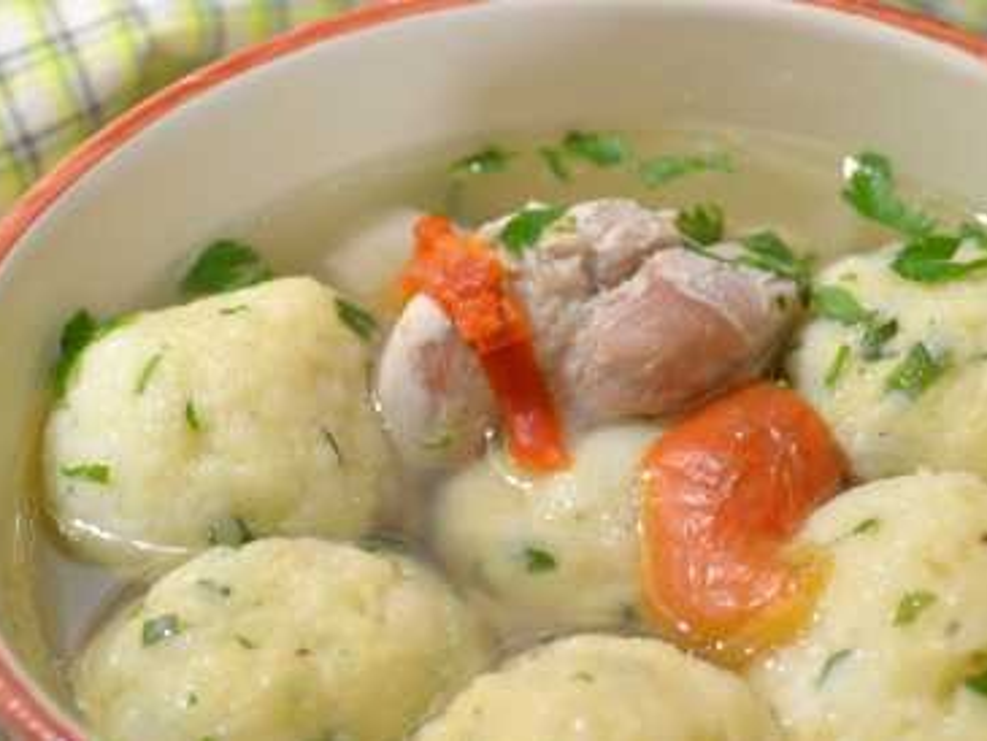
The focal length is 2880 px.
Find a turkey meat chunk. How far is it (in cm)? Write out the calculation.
Pixel: (593, 331)
Edge pixels: (377, 390), (788, 282)
Size in pixels = √((788 − 377)² + (390 − 282)²) = 425 px
Actual size ≈ 4.7 cm
Depth = focal length × actual size ÷ size in pixels = 2880 × 4.7 ÷ 425 = 31.8 cm
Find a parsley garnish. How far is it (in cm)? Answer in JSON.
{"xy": [936, 260], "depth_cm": 32.6}
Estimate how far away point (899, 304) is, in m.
0.321
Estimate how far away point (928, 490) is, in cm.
29.7
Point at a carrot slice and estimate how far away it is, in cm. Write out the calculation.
Pixel: (736, 523)
Edge pixels: (709, 658), (763, 385)
Size in pixels = √((763 − 709)² + (658 − 385)²) = 278 px
Actual size ≈ 3.0 cm
Depth = focal length × actual size ÷ size in pixels = 2880 × 3.0 ÷ 278 = 31.1 cm
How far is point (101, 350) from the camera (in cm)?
32.1
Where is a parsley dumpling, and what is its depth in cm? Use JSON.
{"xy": [972, 371], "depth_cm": 31.3}
